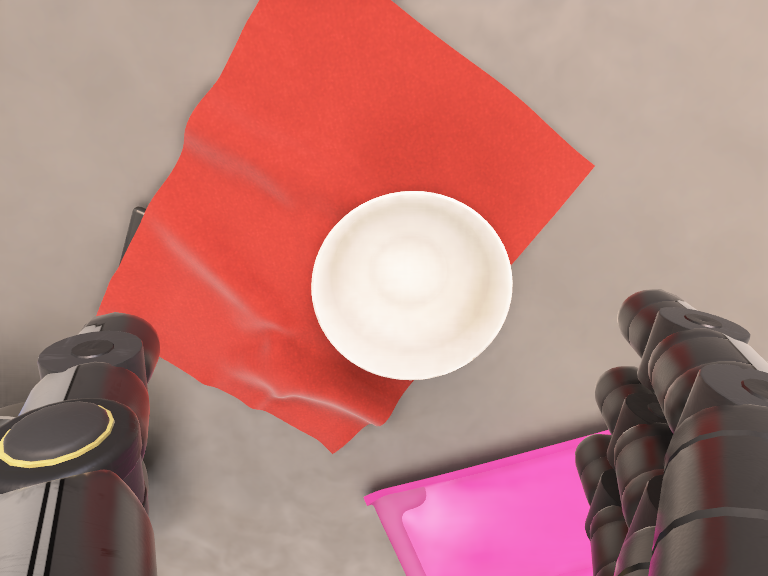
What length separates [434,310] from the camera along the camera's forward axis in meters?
0.29

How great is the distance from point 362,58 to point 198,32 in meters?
0.10

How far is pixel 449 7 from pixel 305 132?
0.355 ft

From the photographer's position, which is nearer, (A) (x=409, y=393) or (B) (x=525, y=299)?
(B) (x=525, y=299)

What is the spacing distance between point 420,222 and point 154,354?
0.564ft

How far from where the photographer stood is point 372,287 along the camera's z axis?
28.8 cm

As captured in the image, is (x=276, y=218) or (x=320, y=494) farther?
(x=320, y=494)

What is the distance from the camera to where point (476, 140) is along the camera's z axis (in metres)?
0.26

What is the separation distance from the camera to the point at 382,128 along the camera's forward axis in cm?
26.2

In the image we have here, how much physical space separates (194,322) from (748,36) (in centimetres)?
39.0

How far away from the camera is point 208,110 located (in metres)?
0.25

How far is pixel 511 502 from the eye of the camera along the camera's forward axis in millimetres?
345

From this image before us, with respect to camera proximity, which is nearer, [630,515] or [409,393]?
[630,515]

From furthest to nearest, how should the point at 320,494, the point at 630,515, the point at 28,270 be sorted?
the point at 320,494, the point at 28,270, the point at 630,515

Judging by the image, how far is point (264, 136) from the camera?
0.844 feet

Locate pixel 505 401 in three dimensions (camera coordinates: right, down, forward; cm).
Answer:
(9.3, 8.7, 32.7)

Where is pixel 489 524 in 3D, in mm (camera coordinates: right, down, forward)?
(87, 196, 352)

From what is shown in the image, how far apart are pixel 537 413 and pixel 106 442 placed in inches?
12.05

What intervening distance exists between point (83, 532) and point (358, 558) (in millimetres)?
376

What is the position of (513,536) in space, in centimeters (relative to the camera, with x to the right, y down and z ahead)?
(10.8, 20.8, 35.5)

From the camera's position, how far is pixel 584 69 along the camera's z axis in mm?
250

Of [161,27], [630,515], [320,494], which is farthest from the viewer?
[320,494]

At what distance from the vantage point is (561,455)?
0.34m
